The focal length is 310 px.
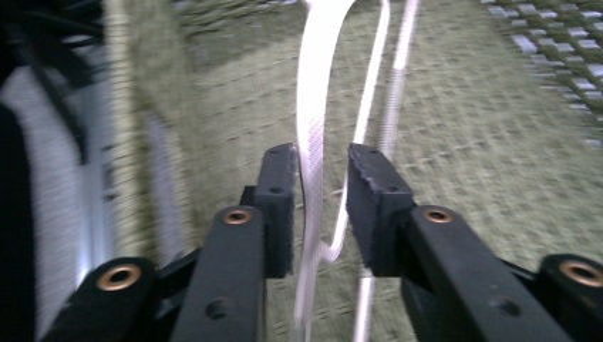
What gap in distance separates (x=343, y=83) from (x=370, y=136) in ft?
0.167

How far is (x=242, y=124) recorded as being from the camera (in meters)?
0.238

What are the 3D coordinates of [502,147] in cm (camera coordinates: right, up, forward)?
(13.5, 1.6, 20.6)

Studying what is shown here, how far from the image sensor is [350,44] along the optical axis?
25.6 centimetres

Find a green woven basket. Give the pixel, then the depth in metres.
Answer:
(482,164), 0.204 metres

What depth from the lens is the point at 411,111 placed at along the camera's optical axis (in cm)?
22.5

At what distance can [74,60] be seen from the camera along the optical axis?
1.096 m

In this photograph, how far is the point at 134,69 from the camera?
0.135 meters

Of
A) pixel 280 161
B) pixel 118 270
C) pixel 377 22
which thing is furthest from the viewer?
pixel 377 22

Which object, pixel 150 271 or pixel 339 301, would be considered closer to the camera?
pixel 150 271

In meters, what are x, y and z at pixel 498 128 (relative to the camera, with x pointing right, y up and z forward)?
(0.136, 0.029, 0.211)

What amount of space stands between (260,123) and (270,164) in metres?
0.147

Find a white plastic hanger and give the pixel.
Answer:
[317, 91]

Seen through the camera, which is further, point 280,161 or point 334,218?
point 334,218

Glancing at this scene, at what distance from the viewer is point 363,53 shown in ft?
0.823

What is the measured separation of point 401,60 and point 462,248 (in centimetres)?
21.2

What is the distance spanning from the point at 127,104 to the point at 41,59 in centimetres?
123.3

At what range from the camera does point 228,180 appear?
221 mm

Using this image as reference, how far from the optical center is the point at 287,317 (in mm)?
180
